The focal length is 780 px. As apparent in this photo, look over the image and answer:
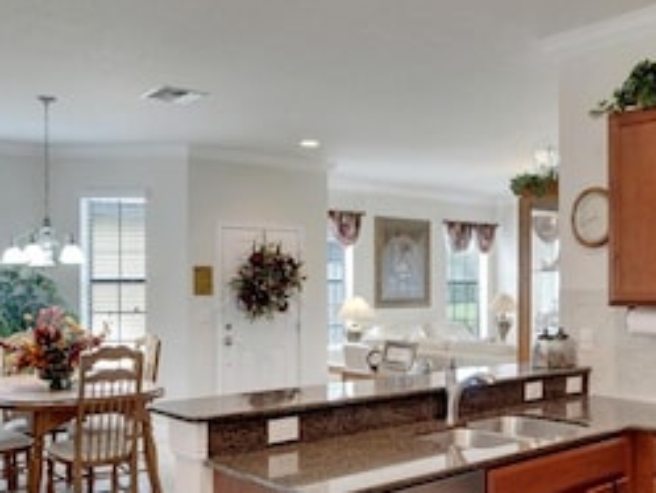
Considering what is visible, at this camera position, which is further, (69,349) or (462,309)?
(462,309)

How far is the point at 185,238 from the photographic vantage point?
7.23 metres

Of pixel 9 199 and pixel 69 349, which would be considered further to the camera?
pixel 9 199

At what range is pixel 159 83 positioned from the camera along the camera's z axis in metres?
5.07

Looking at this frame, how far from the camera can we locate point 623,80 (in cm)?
374

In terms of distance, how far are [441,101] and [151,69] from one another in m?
1.92

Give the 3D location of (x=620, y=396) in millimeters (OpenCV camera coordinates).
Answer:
(1428, 731, 3694)

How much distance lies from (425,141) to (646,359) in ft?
11.9

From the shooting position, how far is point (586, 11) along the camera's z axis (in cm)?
361

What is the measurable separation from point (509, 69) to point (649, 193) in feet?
4.93

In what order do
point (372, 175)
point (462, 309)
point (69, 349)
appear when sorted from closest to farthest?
1. point (69, 349)
2. point (372, 175)
3. point (462, 309)

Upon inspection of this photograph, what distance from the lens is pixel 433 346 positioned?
22.7ft

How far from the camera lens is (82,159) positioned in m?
7.46

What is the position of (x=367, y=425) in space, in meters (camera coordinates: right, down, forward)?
(0.16, 0.70, 3.06)

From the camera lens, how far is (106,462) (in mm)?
4879

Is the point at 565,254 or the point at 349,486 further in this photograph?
the point at 565,254

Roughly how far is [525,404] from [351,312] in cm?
578

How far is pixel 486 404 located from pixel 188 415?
141cm

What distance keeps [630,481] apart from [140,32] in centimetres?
315

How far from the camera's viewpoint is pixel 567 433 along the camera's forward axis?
3.02 metres

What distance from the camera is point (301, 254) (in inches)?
317

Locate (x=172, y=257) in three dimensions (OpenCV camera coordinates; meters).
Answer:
(-1.39, 0.10, 7.29)

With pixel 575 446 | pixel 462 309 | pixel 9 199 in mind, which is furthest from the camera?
pixel 462 309
